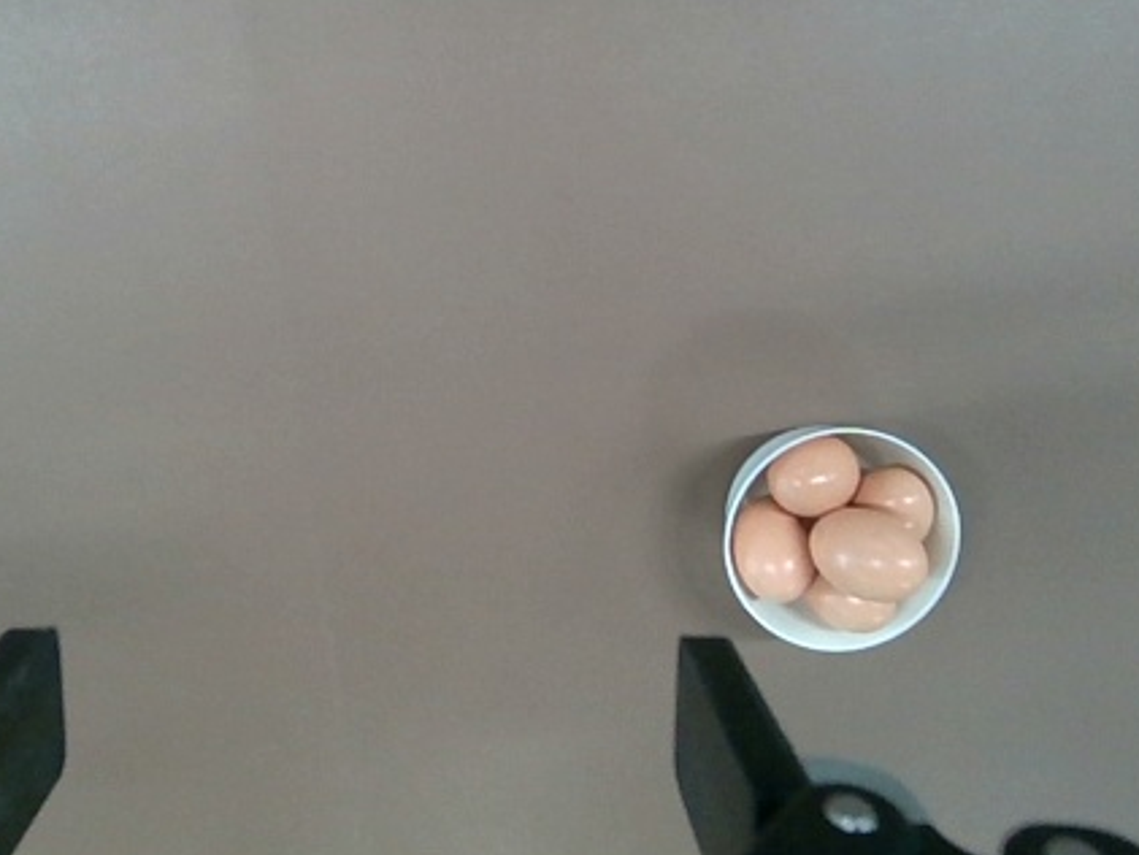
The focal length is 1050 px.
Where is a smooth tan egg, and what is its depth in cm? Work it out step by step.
Pixel: (810, 477)
Endpoints: (775, 497), (855, 457)
Size in pixels = sqrt((855 - 775)^2 + (497 - 457)^2) = 89 px
Actual size ≈ 4.7 cm
Depth = focal length * actual size / size in pixels = 1050 * 4.7 / 89 = 55.4 cm
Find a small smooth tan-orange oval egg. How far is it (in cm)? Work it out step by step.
Pixel: (864, 550)
Endpoints: (810, 553), (923, 553)
Size in pixels = 923 - 810 = 113 px
Actual size ≈ 5.2 cm
Depth = focal length * actual size / size in pixels = 1050 * 5.2 / 113 = 48.3 cm
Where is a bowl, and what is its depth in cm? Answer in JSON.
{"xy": [794, 623], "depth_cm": 53.8}
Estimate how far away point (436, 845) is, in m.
0.605
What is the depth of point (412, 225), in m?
0.554
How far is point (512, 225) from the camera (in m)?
0.553
